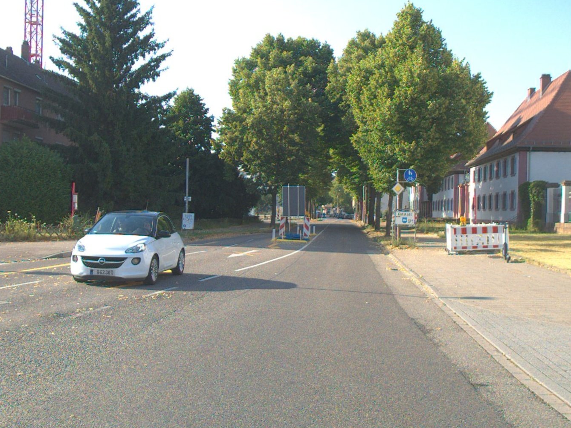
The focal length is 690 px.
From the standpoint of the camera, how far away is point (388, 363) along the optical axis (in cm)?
741

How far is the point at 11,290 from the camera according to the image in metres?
12.4

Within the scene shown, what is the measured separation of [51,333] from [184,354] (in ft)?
6.99

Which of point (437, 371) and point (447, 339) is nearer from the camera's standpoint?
point (437, 371)

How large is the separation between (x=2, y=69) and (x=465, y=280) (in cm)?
3872

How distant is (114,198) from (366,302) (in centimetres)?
3373

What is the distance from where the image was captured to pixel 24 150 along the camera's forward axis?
3901 centimetres

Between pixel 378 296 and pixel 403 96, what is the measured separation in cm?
1952

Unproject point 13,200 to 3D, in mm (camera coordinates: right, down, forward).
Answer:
(-15102, -713, 37666)

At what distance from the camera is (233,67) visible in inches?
2711

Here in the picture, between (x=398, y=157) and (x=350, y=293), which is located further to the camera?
(x=398, y=157)

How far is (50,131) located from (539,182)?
121 feet

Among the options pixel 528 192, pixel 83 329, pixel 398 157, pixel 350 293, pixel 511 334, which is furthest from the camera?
pixel 528 192

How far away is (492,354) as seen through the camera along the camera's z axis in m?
8.19

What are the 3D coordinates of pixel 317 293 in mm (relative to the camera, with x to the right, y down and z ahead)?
(628, 1487, 13529)

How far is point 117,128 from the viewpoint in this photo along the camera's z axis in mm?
41996

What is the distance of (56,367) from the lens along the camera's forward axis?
21.5ft

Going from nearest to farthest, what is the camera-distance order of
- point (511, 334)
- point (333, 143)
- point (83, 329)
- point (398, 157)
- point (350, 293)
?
point (83, 329)
point (511, 334)
point (350, 293)
point (398, 157)
point (333, 143)

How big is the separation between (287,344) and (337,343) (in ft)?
2.09

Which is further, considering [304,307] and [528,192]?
[528,192]

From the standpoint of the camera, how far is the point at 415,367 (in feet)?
24.2

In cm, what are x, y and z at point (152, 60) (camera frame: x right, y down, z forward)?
(-834, -923, 4295)

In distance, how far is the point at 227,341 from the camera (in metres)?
8.21
